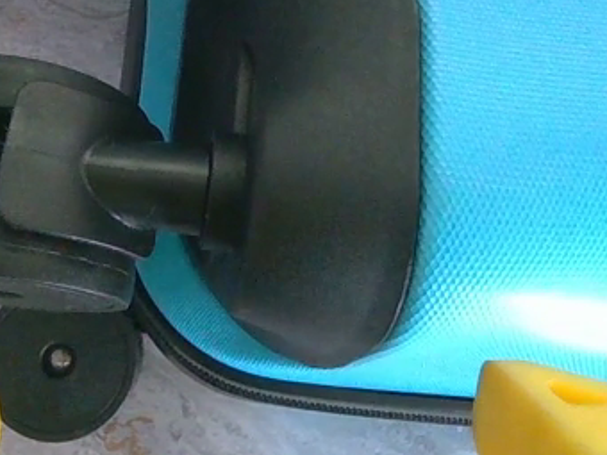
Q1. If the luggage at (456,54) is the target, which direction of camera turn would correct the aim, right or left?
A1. Right

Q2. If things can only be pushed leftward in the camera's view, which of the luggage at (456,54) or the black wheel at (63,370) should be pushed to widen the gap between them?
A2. The black wheel

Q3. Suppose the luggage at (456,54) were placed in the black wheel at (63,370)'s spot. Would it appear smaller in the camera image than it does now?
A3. Yes

